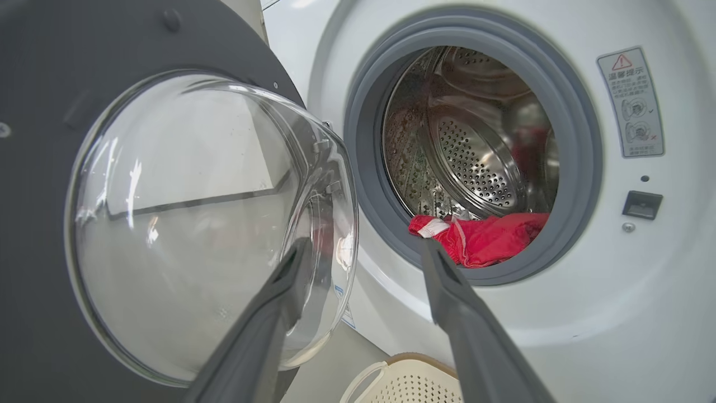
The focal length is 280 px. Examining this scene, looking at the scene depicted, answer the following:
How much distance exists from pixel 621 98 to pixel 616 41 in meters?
0.04

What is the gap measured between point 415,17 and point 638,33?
0.603 feet

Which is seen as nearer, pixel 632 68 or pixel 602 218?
pixel 632 68

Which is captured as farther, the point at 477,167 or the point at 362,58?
the point at 477,167

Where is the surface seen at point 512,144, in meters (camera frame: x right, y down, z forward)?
(0.344, -0.122, 0.583)

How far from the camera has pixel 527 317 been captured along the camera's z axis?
1.059 ft

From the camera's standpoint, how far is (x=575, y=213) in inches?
9.60

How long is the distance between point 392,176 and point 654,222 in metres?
0.35

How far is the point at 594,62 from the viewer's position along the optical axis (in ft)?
0.64

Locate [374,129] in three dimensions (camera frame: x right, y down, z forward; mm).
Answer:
(33, -115, 438)

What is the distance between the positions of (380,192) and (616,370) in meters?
0.36

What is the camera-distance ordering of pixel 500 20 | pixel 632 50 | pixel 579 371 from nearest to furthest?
pixel 632 50, pixel 500 20, pixel 579 371

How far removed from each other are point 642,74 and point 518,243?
212mm

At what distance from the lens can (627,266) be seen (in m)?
0.23

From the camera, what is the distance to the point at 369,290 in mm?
533

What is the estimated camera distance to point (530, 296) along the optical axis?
0.31 meters

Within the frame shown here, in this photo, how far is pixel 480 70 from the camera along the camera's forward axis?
21.04 inches

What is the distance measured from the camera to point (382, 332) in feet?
1.85

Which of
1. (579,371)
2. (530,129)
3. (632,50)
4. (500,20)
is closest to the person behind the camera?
(632,50)

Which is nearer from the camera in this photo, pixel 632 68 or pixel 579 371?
pixel 632 68

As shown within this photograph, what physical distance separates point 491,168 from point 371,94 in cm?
39.0

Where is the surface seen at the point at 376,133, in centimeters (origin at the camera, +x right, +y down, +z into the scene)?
(3.7, -11.0, 44.7)

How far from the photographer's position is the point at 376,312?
549 mm
